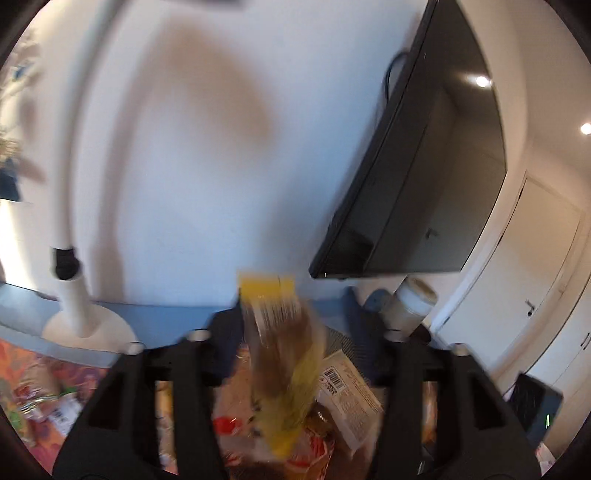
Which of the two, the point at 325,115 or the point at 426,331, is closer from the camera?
the point at 325,115

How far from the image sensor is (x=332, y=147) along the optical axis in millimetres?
319

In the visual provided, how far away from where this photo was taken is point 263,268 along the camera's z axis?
381 mm

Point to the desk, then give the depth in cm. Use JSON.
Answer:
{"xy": [166, 321], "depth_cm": 30.2}

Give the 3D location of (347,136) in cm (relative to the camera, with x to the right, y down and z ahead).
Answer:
(7.9, -15.4, 31.9)

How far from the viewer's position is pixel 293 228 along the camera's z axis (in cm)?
36.7

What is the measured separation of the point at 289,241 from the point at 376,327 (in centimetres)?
29.9

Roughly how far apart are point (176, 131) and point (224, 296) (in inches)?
10.76

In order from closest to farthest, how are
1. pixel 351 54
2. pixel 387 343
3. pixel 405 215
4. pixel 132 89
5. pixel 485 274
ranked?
pixel 387 343 < pixel 132 89 < pixel 351 54 < pixel 405 215 < pixel 485 274

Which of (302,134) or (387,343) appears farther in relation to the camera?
(302,134)

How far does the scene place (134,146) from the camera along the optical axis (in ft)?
0.619

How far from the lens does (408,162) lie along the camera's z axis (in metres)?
0.270

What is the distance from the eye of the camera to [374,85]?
287 mm

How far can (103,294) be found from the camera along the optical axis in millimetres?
243

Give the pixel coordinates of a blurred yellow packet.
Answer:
(284, 366)

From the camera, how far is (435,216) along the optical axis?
38.9cm

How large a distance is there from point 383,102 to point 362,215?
0.691 feet

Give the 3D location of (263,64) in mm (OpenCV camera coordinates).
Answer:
(-37, -201, 209)

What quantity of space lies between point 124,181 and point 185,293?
7.81 inches
